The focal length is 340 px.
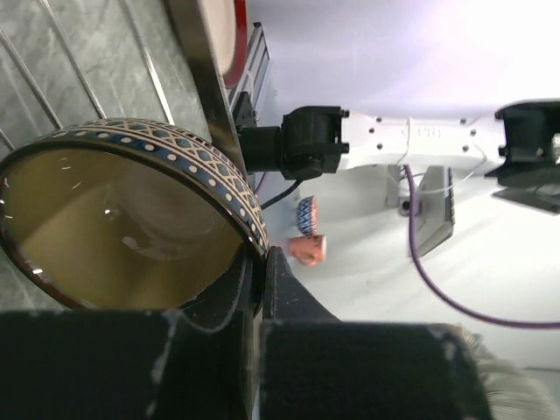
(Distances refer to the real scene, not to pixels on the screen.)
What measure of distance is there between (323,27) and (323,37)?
0.059ft

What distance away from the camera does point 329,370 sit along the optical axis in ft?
0.10

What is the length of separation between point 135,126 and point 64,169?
5.1 centimetres

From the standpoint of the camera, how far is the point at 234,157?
44.9 cm

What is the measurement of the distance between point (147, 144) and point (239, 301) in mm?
61

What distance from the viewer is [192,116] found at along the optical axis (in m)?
0.37

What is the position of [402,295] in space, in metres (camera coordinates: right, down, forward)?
(0.590, 0.395, 1.623)

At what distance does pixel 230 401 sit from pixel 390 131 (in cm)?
39.8

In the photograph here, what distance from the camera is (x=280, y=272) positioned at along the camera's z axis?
0.11 metres

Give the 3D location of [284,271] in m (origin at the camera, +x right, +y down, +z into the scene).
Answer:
(0.002, 0.019, 0.110)

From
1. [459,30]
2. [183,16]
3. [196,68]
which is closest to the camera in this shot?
[183,16]

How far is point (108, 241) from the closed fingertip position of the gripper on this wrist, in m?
0.09

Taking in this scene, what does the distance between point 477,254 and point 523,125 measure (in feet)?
3.17

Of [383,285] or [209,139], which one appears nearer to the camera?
[209,139]

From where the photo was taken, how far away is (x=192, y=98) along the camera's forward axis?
1.210 ft

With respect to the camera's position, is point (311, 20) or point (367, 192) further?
point (367, 192)

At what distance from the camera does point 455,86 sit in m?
0.68

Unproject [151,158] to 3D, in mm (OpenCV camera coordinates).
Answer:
(-40, -17, 108)

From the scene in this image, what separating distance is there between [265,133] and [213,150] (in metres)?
0.33

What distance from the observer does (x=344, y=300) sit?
1755 millimetres

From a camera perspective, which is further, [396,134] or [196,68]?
[396,134]

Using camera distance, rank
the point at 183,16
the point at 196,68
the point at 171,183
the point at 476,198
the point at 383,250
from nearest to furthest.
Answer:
the point at 171,183
the point at 183,16
the point at 196,68
the point at 476,198
the point at 383,250

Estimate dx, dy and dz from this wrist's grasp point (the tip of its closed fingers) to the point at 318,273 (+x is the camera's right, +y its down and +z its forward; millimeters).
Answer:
(184, 260, 1409)

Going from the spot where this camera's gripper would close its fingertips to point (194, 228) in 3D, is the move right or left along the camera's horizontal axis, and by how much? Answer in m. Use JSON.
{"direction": "left", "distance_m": 0.038}

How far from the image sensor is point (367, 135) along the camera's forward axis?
41.5 centimetres

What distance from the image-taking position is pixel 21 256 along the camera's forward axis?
0.15 m

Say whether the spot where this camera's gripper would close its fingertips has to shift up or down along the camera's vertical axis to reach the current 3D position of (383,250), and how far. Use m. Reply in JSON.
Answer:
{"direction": "down", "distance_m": 0.132}
